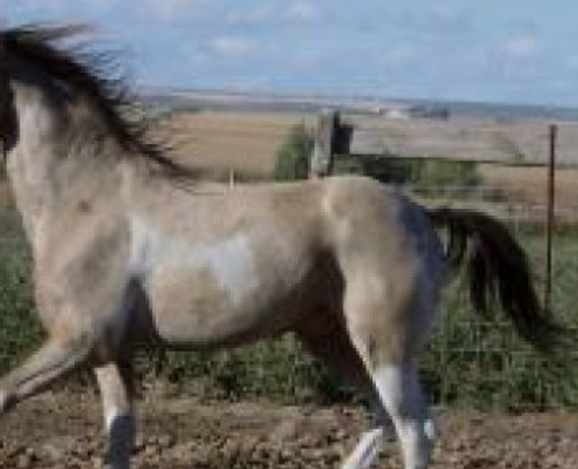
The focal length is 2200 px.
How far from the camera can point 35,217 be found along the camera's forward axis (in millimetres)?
10064

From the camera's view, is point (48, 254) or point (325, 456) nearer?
point (48, 254)

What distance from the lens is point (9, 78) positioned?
33.4 feet

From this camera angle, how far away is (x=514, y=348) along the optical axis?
47.7ft

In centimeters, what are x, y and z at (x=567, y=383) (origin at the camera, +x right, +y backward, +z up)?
(180, -1435, -97)

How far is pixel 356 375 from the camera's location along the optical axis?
10522 millimetres

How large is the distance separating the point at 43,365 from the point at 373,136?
18.4 feet

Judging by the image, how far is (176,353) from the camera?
14884 millimetres

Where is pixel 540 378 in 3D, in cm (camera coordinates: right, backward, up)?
(165, -1455, -95)

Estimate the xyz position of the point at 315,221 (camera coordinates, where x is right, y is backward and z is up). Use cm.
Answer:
(12, -981, 6)

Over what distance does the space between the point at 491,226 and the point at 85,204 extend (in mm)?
2050

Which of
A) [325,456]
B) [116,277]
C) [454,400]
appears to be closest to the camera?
[116,277]

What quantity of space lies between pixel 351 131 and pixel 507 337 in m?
1.72

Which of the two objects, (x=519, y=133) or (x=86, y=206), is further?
(x=519, y=133)

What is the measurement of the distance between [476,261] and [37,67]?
2.31 metres

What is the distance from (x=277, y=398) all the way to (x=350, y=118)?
6.53 ft

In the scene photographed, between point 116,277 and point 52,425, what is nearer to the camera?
point 116,277

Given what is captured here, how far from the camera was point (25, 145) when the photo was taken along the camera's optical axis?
399 inches

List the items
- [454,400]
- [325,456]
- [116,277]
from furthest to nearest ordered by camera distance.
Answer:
[454,400]
[325,456]
[116,277]

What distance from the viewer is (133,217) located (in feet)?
32.3

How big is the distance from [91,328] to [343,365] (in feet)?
4.83

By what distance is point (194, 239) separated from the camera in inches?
385

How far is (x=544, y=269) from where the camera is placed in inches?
602
